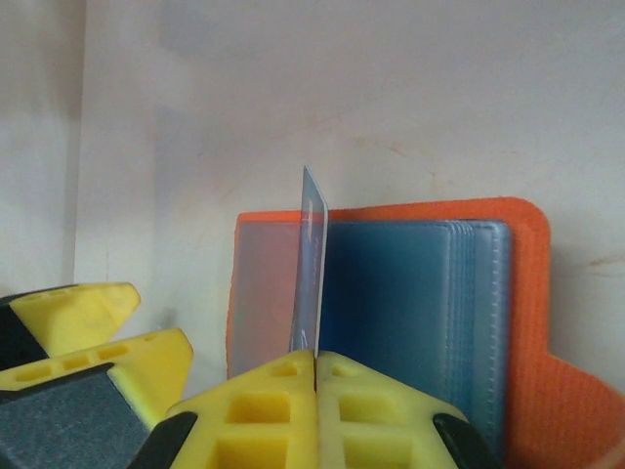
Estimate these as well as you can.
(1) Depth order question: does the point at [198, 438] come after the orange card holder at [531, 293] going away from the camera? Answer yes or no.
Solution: No
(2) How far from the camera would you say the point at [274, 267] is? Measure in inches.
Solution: 6.5 in from the camera.
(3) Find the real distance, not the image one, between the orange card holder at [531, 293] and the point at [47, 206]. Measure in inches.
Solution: Estimated: 26.5 in.
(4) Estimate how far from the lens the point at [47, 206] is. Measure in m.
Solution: The point at [47, 206] sits about 0.580 m away.
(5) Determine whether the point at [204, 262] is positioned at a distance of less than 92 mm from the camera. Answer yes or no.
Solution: No
